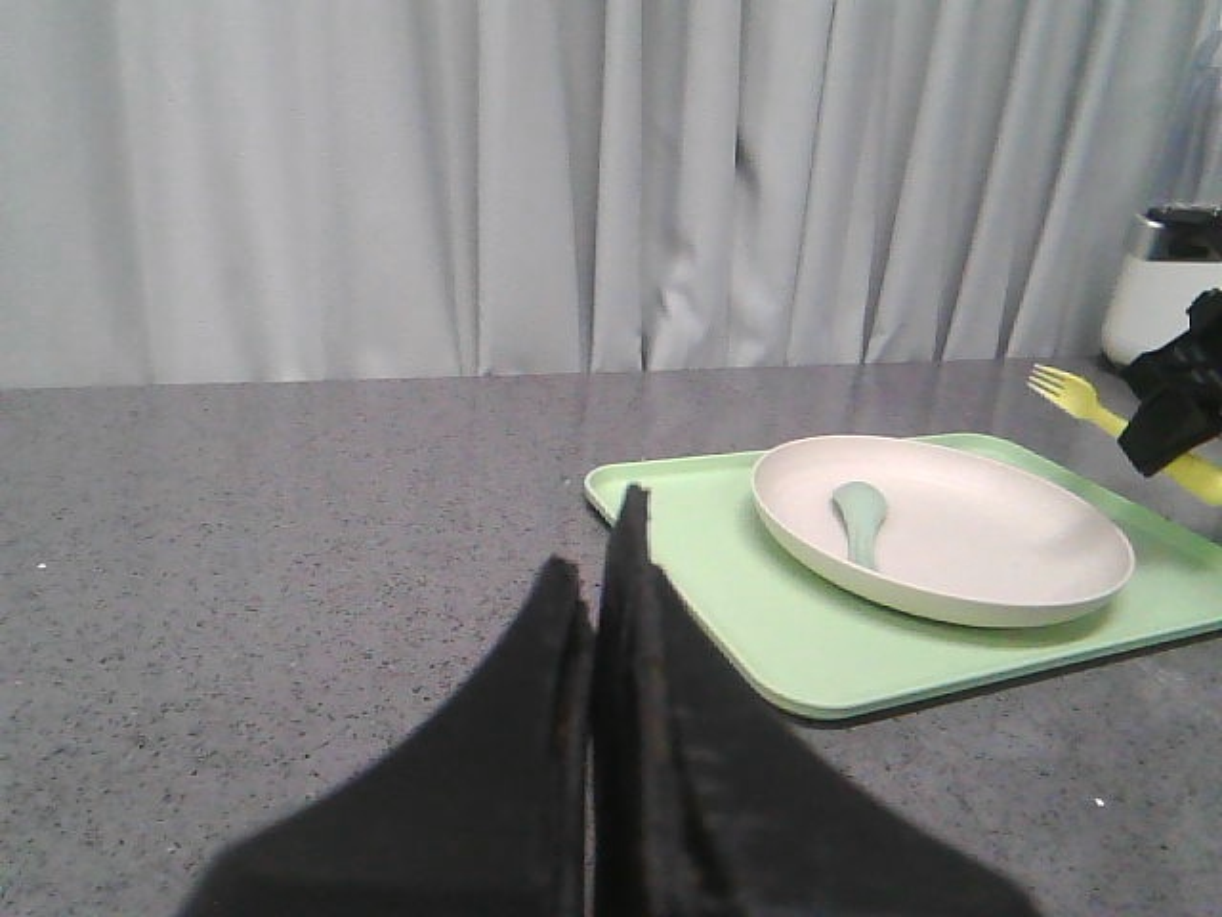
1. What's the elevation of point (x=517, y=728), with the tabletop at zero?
Around 0.219 m
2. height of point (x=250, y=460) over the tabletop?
Around 0.000 m
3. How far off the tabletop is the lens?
Around 0.271 m
